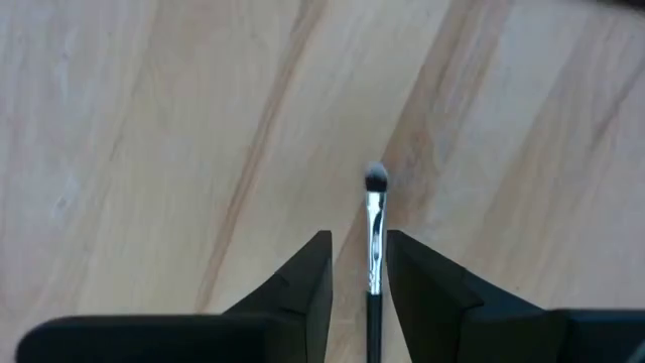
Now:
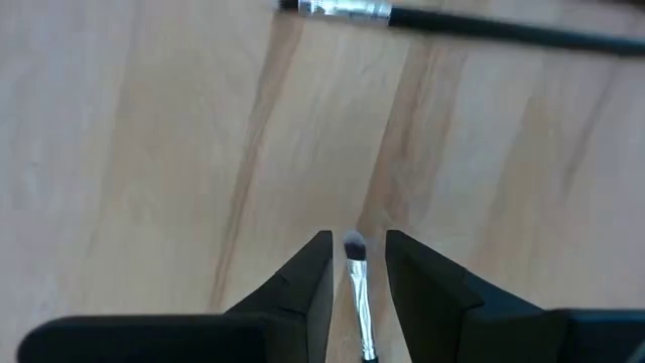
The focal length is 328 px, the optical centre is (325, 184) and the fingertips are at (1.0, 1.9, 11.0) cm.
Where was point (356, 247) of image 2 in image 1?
[378, 180]
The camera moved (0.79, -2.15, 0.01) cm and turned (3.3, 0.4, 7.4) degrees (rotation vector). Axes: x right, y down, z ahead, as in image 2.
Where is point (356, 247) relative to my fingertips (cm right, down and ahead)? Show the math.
Match in image 1: (378, 180)
Lens distortion: small
Corrected for the turn = (378, 180) rotated by (-3.3, -0.4, -7.4) degrees = (376, 192)
Disparity in y = 192 − 247 = -55 px
Pixels from centre = 192 − 184 = 8 px
Depth = (focal length × move down − pixels from centre × move ahead) ÷ disparity = (328 × (-2.15) − 8 × 0.01) ÷ (-55) = (-705.2 − 0.08) ÷ (-55) = -705.28 ÷ (-55) = 12.8 cm
Right of the camera = (x − centre x) × depth ÷ focal length = (356 − 325) × 12.8 ÷ 328 = 1.2 cm
Down from the camera = (y − centre y) × depth ÷ focal length = (247 − 184) × 12.8 ÷ 328 = 2.5 cm
Offset = (right, down, depth) − fingertips = (1.2, 2.5, 12.8) − (1.0, 1.9, 11.0) = (0.2, 0.6, 1.8) cm
Between the fingers? no
